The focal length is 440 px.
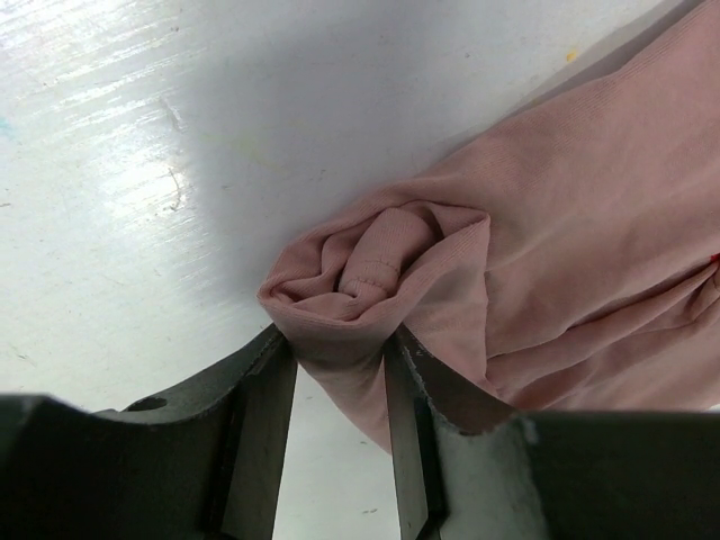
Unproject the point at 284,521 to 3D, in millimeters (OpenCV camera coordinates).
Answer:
(-45, 151, 265)

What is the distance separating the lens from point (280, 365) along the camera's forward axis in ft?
0.377

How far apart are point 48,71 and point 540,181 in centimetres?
13.0

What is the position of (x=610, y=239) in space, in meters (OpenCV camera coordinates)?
(0.092, -0.012, 0.159)

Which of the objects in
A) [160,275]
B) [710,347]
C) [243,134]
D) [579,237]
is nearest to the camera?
[243,134]

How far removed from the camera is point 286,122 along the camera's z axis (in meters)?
0.115

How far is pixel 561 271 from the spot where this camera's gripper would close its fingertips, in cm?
8.7

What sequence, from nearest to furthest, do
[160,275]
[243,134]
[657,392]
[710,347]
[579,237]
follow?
1. [243,134]
2. [160,275]
3. [579,237]
4. [710,347]
5. [657,392]

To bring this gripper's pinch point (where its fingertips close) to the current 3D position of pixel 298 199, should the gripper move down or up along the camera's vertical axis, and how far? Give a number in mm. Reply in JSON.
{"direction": "up", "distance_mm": 39}

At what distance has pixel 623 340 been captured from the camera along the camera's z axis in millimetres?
202

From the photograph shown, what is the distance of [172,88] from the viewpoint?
0.104m

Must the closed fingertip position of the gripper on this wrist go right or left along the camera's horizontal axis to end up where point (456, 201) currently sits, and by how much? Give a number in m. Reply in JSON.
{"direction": "right", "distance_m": 0.036}

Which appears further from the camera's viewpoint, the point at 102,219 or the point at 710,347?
the point at 710,347

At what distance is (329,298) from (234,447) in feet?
0.214

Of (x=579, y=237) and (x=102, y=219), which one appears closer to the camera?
(x=102, y=219)

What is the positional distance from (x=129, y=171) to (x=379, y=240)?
72mm

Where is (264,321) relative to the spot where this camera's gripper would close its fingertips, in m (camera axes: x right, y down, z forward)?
(-0.027, 0.000, 0.008)

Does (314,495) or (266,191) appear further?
(314,495)

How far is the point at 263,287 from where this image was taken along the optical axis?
0.136 m

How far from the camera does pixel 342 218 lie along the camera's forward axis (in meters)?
0.136

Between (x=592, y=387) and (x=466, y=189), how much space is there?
14.3 centimetres

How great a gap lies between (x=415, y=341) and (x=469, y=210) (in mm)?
47

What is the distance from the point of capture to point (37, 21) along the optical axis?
0.091 metres

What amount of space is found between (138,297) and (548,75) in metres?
0.139

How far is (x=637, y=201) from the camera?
5.86 inches

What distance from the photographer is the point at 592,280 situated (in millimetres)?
169

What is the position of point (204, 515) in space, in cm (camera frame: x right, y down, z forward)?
(-2.4, 3.8, 6.9)
